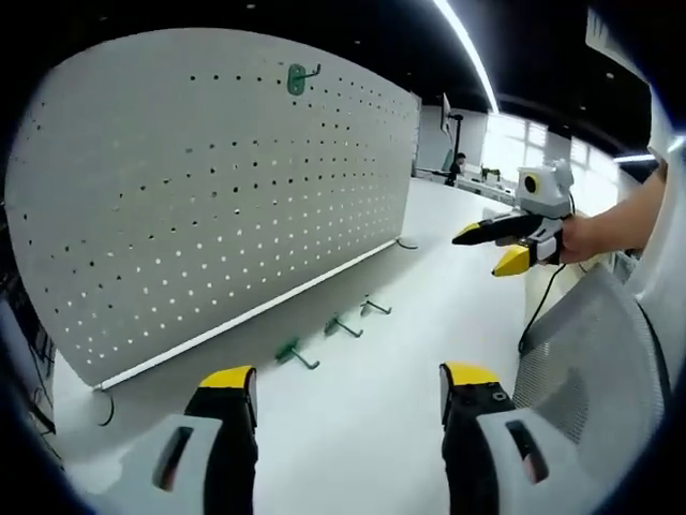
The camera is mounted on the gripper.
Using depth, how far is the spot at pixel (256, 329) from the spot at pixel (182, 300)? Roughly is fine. Approx. 4 inches
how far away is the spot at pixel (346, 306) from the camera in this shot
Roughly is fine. Approx. 14 inches
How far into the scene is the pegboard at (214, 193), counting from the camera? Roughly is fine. Approx. 8 inches
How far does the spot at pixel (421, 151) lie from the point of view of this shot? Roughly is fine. Approx. 184 inches
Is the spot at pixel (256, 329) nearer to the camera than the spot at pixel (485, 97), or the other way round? The spot at pixel (256, 329)
